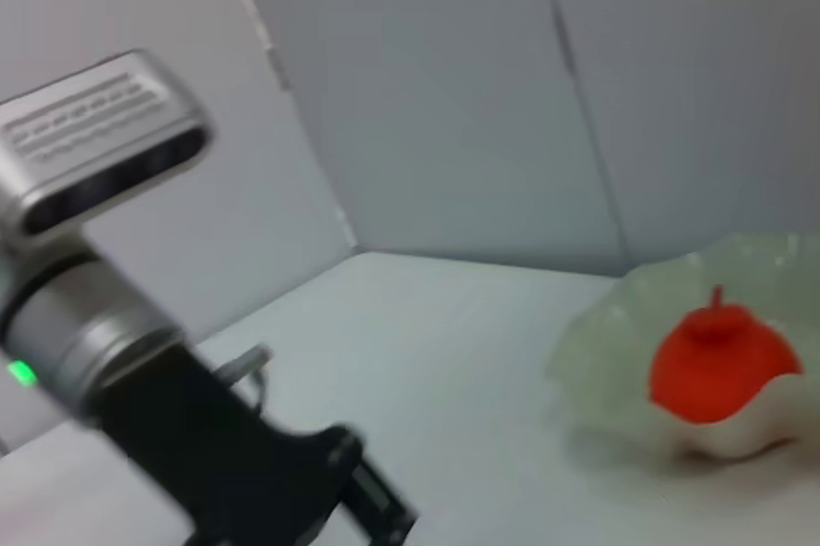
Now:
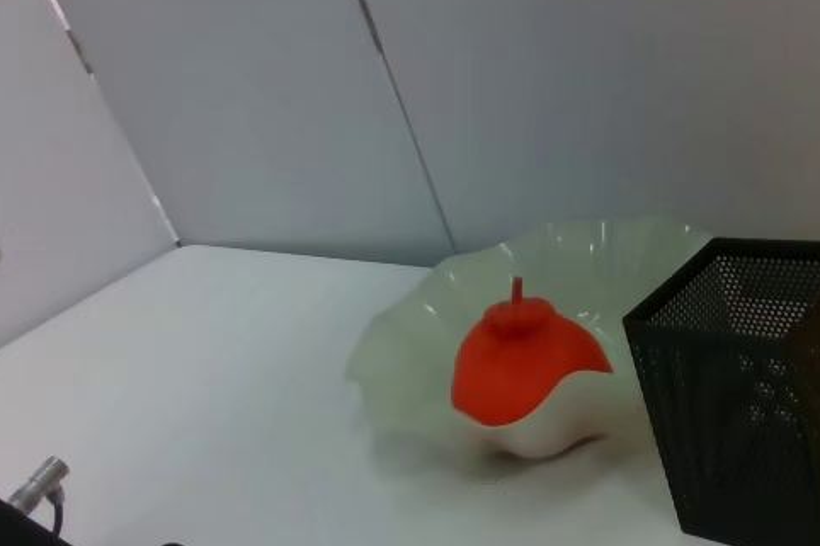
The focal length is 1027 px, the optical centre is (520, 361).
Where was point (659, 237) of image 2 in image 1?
out of view
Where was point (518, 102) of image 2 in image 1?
[708, 119]
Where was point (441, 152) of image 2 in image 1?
[625, 166]
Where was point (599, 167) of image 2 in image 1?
[788, 182]
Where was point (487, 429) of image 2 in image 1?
[690, 427]
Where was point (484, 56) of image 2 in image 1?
[677, 75]
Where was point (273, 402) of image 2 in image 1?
[463, 398]
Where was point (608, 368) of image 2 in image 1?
[805, 373]
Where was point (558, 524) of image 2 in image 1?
[758, 521]
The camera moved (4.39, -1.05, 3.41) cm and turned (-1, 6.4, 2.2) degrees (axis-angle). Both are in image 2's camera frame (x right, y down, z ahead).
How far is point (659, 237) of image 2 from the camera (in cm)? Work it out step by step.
Match in image 1: out of view, so can't triangulate
Estimated depth ≈ 60.0 cm
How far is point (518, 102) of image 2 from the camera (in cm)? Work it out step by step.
Match in image 1: (708, 119)
Lens distortion: small
With the camera's turn undone = (708, 119) rotated by (1, -6.4, -2.2) degrees = (582, 99)
Parallax in x = 582 − 518 = 64 px
Pixels from centre = 582 − 520 = 62 px
Depth = (focal length × move right − pixels from centre × move ahead) / parallax = (1027 × 4.39 − 62 × 3.41) / 64 = (4508.53 − 211.42) / 64 = 4297.11 / 64 = 67.1 cm
